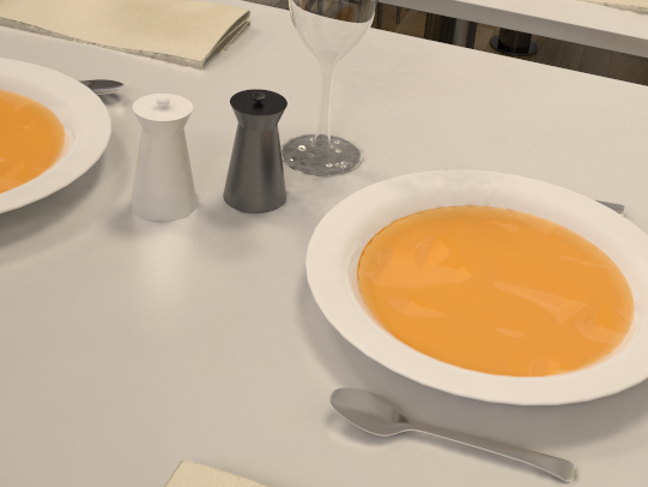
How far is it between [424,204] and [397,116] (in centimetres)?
21

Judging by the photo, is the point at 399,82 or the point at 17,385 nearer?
the point at 17,385

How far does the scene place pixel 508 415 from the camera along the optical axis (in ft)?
2.59

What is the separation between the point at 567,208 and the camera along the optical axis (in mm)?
974

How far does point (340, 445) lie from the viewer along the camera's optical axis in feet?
2.49

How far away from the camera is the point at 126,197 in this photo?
39.3 inches

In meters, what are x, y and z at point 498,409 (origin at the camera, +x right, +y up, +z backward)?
(0.13, -0.12, -0.79)

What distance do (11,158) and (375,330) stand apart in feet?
1.32

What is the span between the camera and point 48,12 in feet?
4.23

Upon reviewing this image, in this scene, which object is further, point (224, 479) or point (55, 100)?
point (55, 100)

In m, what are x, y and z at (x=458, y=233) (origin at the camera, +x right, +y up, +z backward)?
(0.12, 0.01, -0.95)

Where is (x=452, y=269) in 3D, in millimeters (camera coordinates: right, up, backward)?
(109, -22, -903)

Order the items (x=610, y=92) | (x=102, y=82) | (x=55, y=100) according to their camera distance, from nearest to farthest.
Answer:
(x=55, y=100) < (x=102, y=82) < (x=610, y=92)

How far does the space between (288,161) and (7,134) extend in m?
0.27

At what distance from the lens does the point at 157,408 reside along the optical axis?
780mm

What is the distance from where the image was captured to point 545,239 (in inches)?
37.4

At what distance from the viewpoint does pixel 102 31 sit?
4.18 ft

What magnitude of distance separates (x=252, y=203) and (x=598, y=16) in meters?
0.71

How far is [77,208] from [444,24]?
1157 mm

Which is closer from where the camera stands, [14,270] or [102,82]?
[14,270]

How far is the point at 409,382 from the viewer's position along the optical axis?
81cm

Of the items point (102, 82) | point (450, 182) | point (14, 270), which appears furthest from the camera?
point (102, 82)

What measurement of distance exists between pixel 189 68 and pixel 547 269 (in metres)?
0.52
